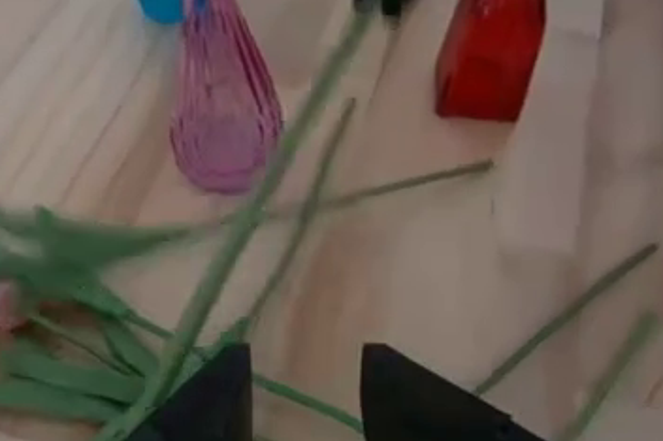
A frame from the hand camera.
Q1. Suppose the right side of the image were blacked out. Would the leaf at pixel x=17, y=394 be hidden?
A1. No

Q2. If the gripper's shell got scuffed by the green stem at pixel x=624, y=266, which side, left or right in the camera's view, would the scuff least likely be on?
A2. Left

Q3. Scanning the picture left to right like English text, which would you reach first, the red vase at pixel x=496, y=31 or the leaf at pixel x=17, y=394?
A3. The leaf

Q4. A curtain is raised over the photo from its bottom edge. Which of the red vase at pixel x=496, y=31 or the leaf at pixel x=17, y=394 gets covered first?
A4. The leaf

Q5. In a horizontally flipped copy of this photo, is the green stem at pixel x=624, y=266 to the left or right of the red vase at pixel x=496, y=31?
A5. Left

